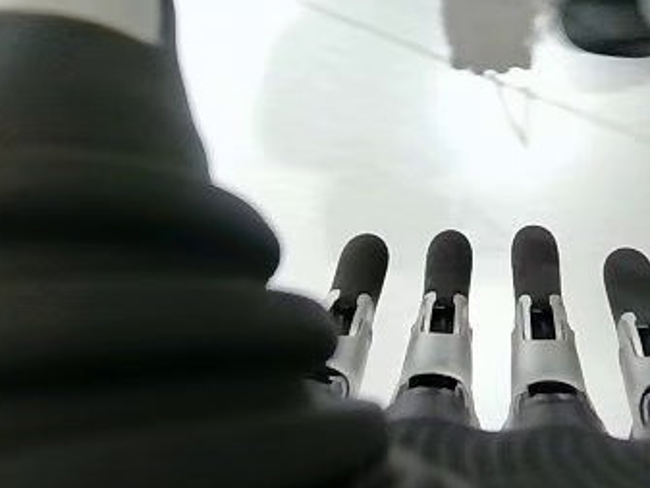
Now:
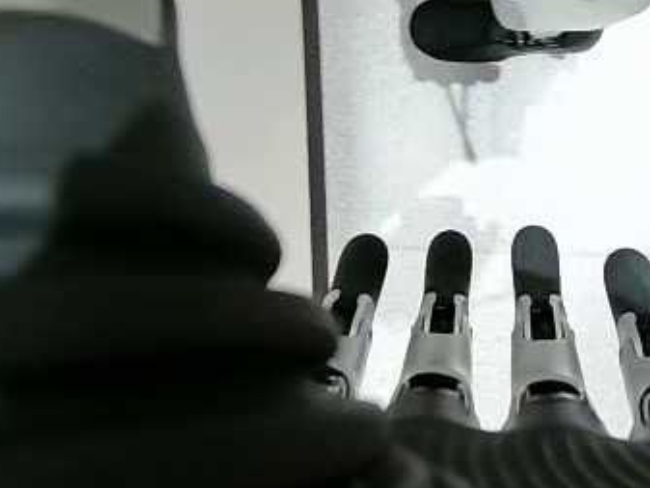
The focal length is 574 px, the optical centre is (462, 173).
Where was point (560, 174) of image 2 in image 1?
out of view
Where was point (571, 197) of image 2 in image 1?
out of view
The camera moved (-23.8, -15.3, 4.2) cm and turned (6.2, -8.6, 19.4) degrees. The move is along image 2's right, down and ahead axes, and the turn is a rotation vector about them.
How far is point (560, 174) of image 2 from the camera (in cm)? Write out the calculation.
Match in image 1: out of view, so can't triangulate
Depth: about 56.6 cm
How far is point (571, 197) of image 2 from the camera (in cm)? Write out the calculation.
Match in image 1: out of view, so can't triangulate
Depth: about 56.7 cm
